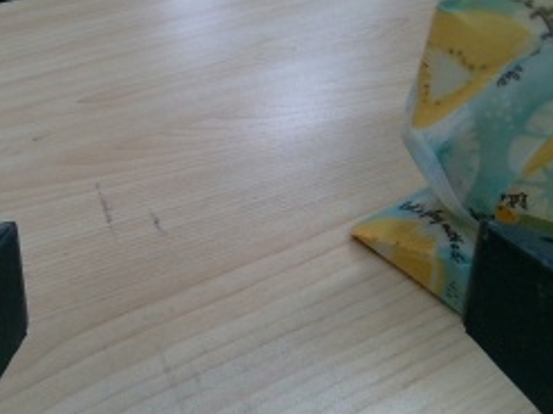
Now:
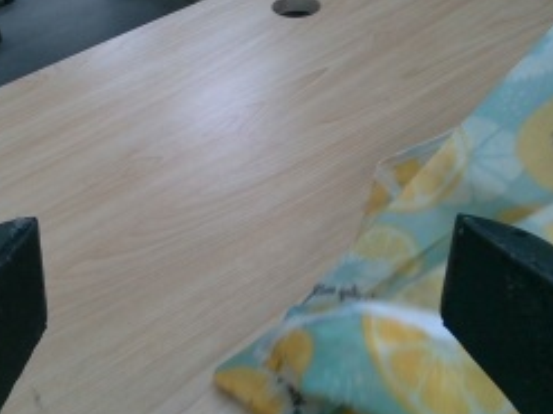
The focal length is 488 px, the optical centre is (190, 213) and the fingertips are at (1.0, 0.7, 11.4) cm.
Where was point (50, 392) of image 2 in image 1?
[170, 219]
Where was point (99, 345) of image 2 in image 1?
[224, 189]
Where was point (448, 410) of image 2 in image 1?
out of view
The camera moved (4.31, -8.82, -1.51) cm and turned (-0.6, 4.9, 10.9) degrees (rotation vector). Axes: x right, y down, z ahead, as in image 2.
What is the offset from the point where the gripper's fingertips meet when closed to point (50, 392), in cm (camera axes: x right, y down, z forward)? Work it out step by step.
Match in image 1: (170, 219)
Lens distortion: small
Without the rotation = (170, 219) rotated by (0.6, -4.9, -10.9) degrees = (129, 222)
Parallax in y = 222 − 392 = -170 px
Pixels from centre = 222 − 213 = 9 px
Depth = (focal length × move down − pixels from centre × move ahead) ÷ parallax = (488 × (-8.82) − 9 × (-1.51)) ÷ (-170) = (-4304.16 − (-13.59)) ÷ (-170) = -4290.57 ÷ (-170) = 25.2 cm
Right of the camera ≈ -7.3 cm
Down from the camera ≈ 9.4 cm
From the fingertips = (right, down, depth) − fingertips = (-7.3, 9.4, 25.2) − (1.0, 0.7, 11.4) = (-8.3, 8.7, 13.8) cm
Would the fingertips close on that exact spot? no
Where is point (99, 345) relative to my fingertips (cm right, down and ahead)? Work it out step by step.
Match in image 1: (224, 189)
Lens distortion: small
Without the rotation = (224, 189) rotated by (0.6, -4.9, -10.9) degrees = (177, 182)
Parallax in y = 182 − 345 = -163 px
Pixels from centre = 182 − 213 = -31 px
Depth = (focal length × move down − pixels from centre × move ahead) ÷ parallax = (488 × (-8.82) − (-31) × (-1.51)) ÷ (-163) = (-4304.16 − 46.81) ÷ (-163) = -4350.97 ÷ (-163) = 26.7 cm
Right of the camera = (x − centre x) × depth ÷ focal length = (99 − 190) × 26.7 ÷ 488 = -5.0 cm
Down from the camera = (y − centre y) × depth ÷ focal length = (345 − 213) × 26.7 ÷ 488 = 7.2 cm
From the fingertips = (right, down, depth) − fingertips = (-5.0, 7.2, 26.7) − (1.0, 0.7, 11.4) = (-6.0, 6.5, 15.3) cm
Would the fingertips close on that exact spot? no
